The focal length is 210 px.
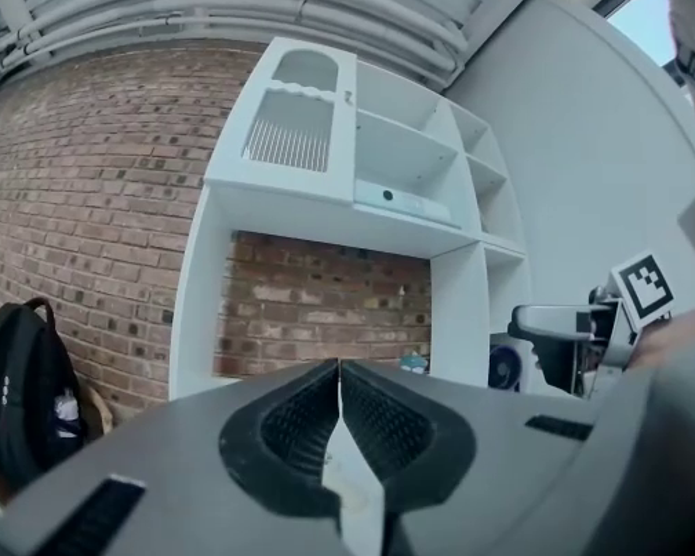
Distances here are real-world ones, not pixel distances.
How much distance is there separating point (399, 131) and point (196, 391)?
889mm

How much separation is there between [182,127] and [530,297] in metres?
1.534

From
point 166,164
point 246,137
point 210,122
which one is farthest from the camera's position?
point 210,122

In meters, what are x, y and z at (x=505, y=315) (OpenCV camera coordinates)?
(0.616, 0.158, 0.716)

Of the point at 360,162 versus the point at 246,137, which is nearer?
the point at 246,137

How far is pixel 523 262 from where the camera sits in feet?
2.146

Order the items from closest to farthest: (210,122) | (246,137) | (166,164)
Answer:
(246,137) < (166,164) < (210,122)

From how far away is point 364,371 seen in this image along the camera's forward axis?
3.91 inches

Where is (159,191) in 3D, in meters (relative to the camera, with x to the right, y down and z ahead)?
(-0.691, -0.302, 0.560)

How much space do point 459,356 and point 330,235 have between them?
0.550 m

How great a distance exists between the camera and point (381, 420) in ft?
0.263

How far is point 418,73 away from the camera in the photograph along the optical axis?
40.84 inches

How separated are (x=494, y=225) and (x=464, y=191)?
0.299m

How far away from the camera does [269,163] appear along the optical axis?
1.219 ft

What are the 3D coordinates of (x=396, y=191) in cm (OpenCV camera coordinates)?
(12.2, -21.2, 48.0)

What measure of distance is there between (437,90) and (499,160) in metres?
1.006

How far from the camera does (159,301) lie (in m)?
0.532

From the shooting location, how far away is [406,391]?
78mm

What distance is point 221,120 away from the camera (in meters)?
0.665

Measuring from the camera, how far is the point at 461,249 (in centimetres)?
63.1

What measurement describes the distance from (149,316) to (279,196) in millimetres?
588

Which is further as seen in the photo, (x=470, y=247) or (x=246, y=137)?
(x=470, y=247)

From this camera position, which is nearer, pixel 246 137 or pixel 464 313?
pixel 246 137
